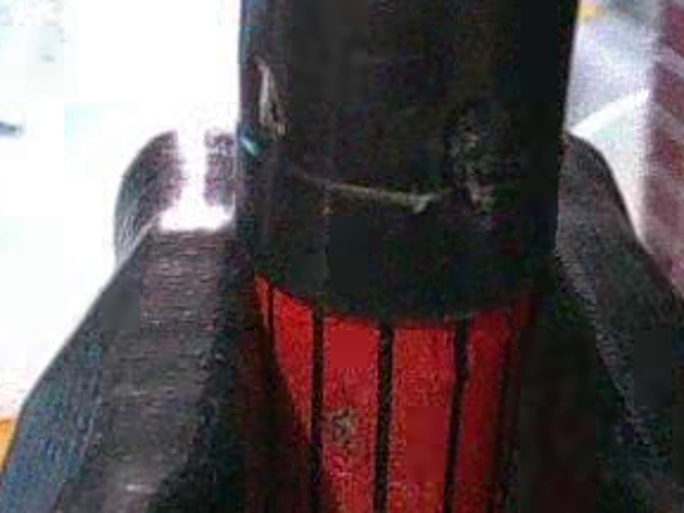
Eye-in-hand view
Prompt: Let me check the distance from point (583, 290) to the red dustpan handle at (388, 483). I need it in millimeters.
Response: 21 mm.

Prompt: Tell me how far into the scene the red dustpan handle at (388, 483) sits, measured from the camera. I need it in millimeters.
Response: 74 mm.

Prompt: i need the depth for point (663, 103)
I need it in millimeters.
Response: 645 mm.

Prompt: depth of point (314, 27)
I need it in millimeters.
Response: 59 mm.

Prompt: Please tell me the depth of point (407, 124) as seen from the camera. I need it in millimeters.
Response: 60 mm.

